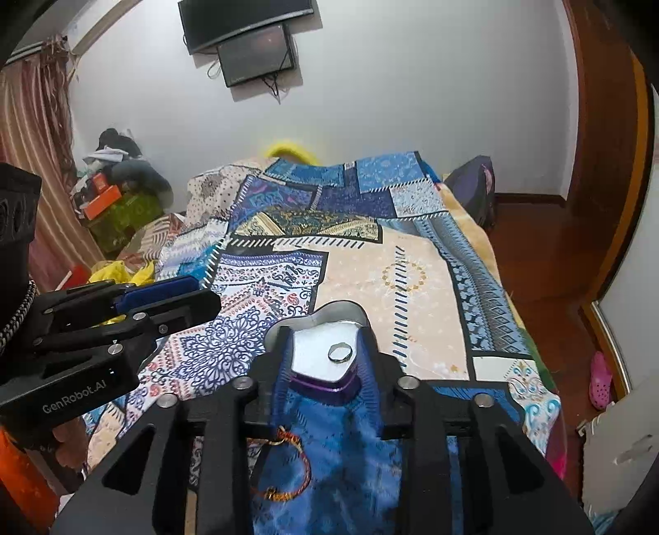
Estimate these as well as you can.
Measured from the camera, the point at (157, 154) is 4.5 feet away.
The point at (174, 146) lies at roughly 4.4 feet from the camera.
Relative to the camera, the point at (241, 330) sits at a depth of 0.9 feet.
The point at (249, 116) lies at roughly 4.0 feet from the camera.
Measured from the camera, the closer of the point at (160, 208) and the point at (197, 219) is the point at (197, 219).
